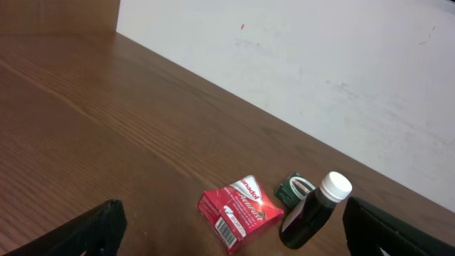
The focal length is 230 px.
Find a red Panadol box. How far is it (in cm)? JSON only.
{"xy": [236, 206], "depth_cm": 27.2}
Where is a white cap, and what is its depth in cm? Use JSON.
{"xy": [335, 185], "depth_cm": 25.7}
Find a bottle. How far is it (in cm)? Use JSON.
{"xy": [307, 217], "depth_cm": 27.5}
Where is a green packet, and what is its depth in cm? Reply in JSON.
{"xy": [294, 188], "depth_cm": 36.0}
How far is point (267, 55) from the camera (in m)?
0.575
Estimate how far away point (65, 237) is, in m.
0.063
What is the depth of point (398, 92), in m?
0.503
